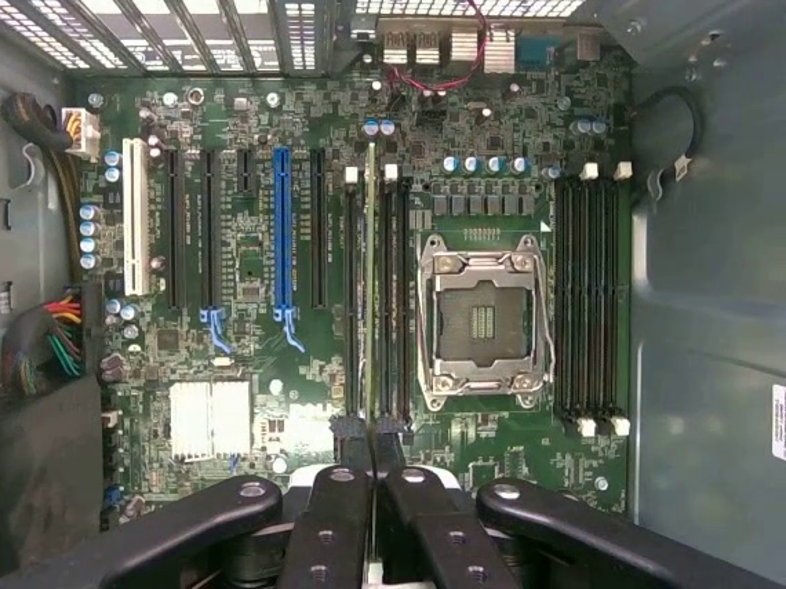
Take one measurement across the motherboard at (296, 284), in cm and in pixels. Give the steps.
Actual span: about 30.6 cm
Endpoints: (104, 288), (628, 279)
Span in the image = sqrt((628 - 104)^2 + (288 - 279)^2) = 524 px
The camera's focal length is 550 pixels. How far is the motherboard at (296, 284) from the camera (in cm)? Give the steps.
Depth = focal length * actual span / span in the image = 550 * 30.6 / 524 = 32.1 cm
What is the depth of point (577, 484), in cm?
32.7
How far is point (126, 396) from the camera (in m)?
0.31
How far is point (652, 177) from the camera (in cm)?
30.4
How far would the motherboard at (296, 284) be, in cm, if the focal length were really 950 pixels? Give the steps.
Depth = focal length * actual span / span in the image = 950 * 30.6 / 524 = 55.5 cm
